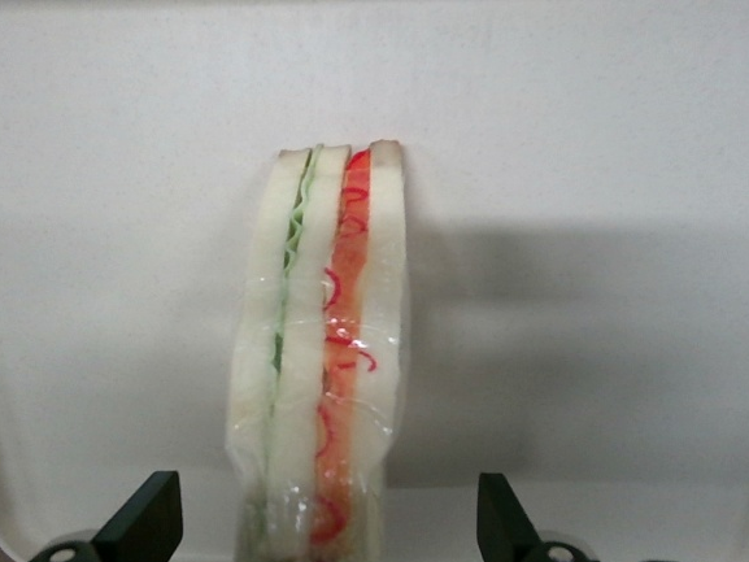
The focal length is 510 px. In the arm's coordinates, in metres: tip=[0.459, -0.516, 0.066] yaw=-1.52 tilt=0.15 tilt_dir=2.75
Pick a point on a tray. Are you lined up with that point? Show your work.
Tray: pixel (575, 196)
Where the gripper would land: (333, 479)
Gap right in the image ≈ 0.086 m
Gap up in the image ≈ 0.085 m
Image right, in the arm's axes = (cos(yaw), sin(yaw)) = (cos(-1.52), sin(-1.52)) = (0.051, -0.999)
Image up, in the arm's axes = (-sin(yaw), cos(yaw)) = (0.999, 0.051)
Move = gap right × image right + gap up × image up = 0.086 × (0.051, -0.999) + 0.085 × (0.999, 0.051) = (0.089, -0.082) m
Target = tip + move = (0.459, -0.516) + (0.089, -0.082) = (0.548, -0.598) m
Distance to move = √(0.089² + (-0.082)²) = 0.121 m
Lined up (within 0.02 m)? 0.121 ≥ 0.02, so no
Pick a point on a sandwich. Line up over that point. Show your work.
Sandwich: pixel (323, 377)
Where the gripper would land: (333, 479)
Gap right in the image ≈ 0.000 m
Gap up in the image ≈ 0.041 m
Image right, in the arm's axes = (cos(yaw), sin(yaw)) = (cos(-1.52), sin(-1.52)) = (0.051, -0.999)
Image up, in the arm's axes = (-sin(yaw), cos(yaw)) = (0.999, 0.051)
Move = gap right × image right + gap up × image up = 0.000 × (0.051, -0.999) + 0.041 × (0.999, 0.051) = (0.041, 0.002) m
Target = tip + move = (0.459, -0.516) + (0.041, 0.002) = (0.500, -0.514) m
Distance to move = √(0.041² + 0.002²) = 0.041 m
Lined up to begin with (within 0.02 m)? 0.041 ≥ 0.02, so no
